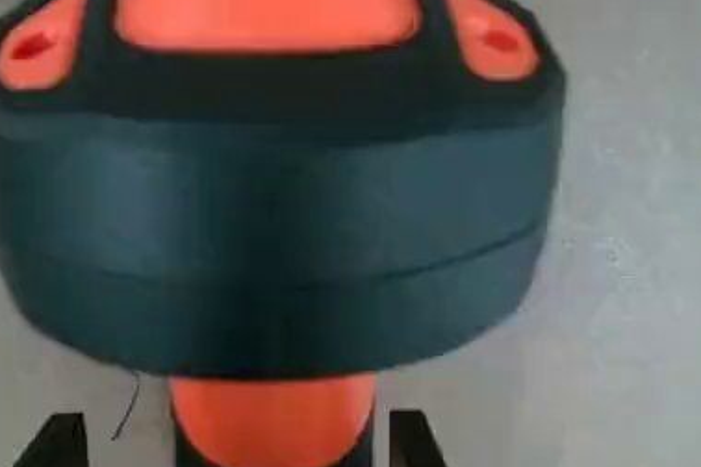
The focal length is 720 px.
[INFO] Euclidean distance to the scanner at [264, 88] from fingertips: 0.109 m
